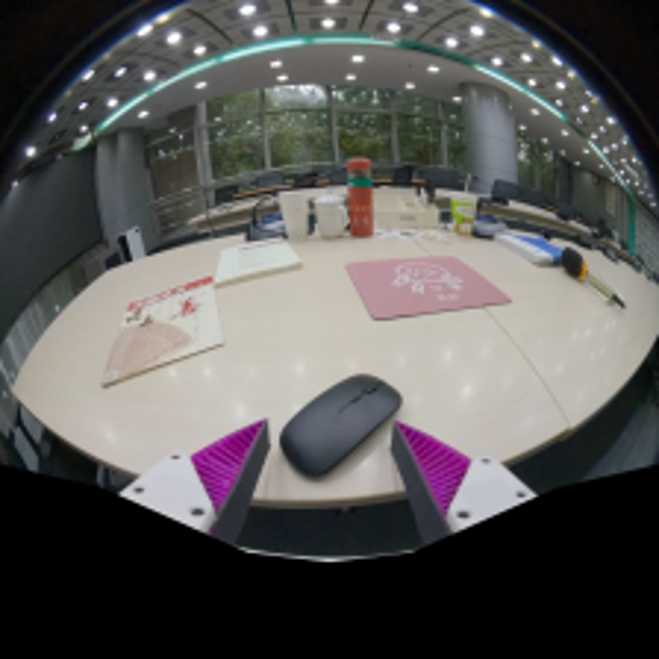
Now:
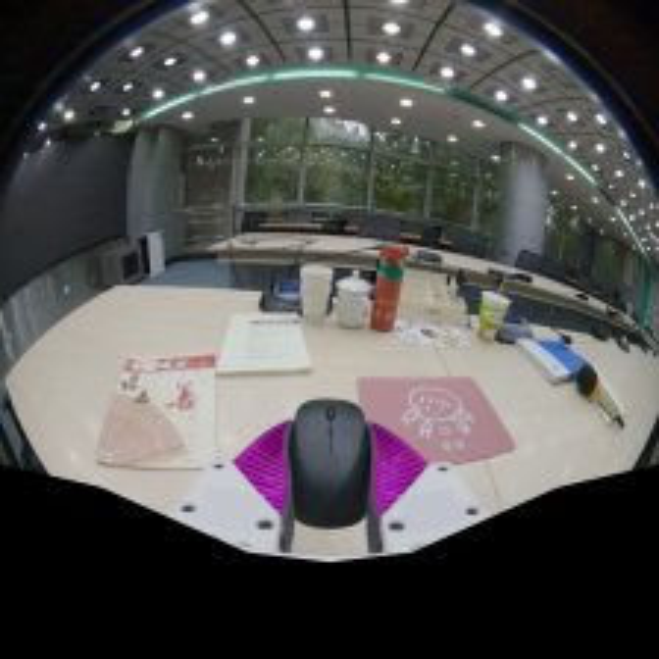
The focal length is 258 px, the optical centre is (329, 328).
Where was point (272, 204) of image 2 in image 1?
[240, 176]
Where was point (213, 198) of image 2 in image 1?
[181, 185]
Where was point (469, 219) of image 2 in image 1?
[440, 159]
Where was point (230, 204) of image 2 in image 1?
[200, 185]
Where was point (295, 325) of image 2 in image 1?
[282, 243]
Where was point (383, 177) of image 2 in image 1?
[348, 133]
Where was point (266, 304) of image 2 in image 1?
[251, 235]
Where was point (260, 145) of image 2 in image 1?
[218, 124]
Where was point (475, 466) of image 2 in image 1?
[474, 311]
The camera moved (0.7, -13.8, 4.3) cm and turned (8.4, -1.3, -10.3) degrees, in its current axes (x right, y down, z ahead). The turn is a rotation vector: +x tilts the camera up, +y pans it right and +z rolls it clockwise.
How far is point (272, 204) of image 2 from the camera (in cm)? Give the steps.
In image 1: (240, 176)
Lens distortion: too large to triangulate
Depth ≈ 475.2 cm
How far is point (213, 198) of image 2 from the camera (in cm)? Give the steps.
In image 1: (181, 185)
Lens distortion: too large to triangulate
Depth ≈ 452.2 cm
